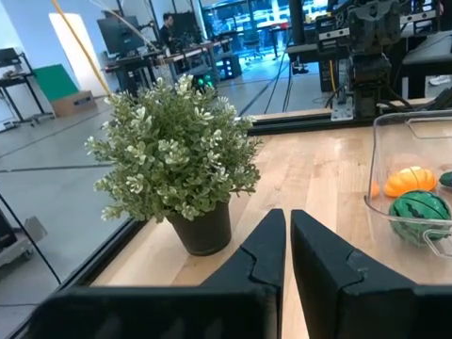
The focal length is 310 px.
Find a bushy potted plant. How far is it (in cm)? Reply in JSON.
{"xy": [176, 155], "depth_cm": 28.1}
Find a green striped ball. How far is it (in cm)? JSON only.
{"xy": [421, 214], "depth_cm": 32.0}
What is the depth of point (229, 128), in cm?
32.5
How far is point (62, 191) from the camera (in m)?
2.78
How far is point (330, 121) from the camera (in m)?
0.72
